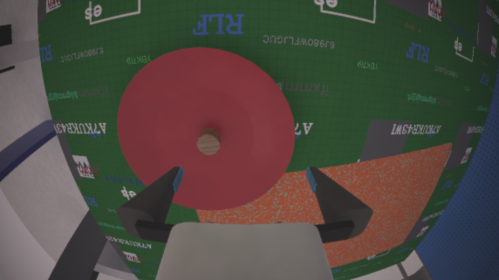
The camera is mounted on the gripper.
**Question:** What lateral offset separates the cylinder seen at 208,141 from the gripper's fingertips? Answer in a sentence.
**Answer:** Measured left/right from the fingertips, the cylinder seen at 208,141 sits 4.3 cm left.

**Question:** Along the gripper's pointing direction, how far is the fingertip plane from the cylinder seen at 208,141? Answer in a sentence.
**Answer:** To be level with the cylinder seen at 208,141, the gripper must still advance 8.7 cm.

